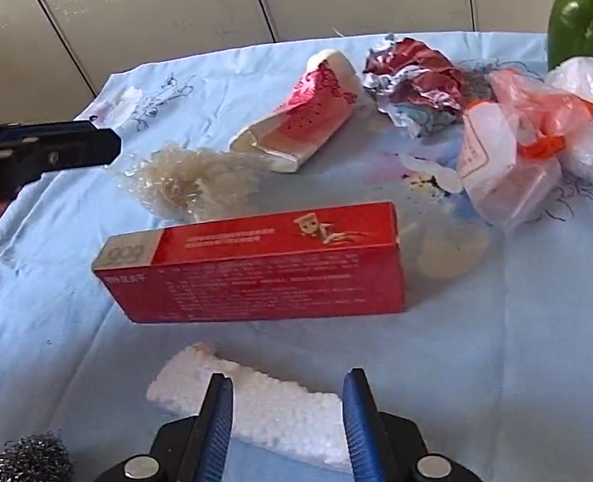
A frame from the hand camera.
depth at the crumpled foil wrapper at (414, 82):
0.224 metres.
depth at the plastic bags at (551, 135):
0.175 metres.
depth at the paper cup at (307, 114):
0.251 metres.
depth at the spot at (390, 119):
0.268 metres.
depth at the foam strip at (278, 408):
0.153 metres.
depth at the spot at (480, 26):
0.764 metres.
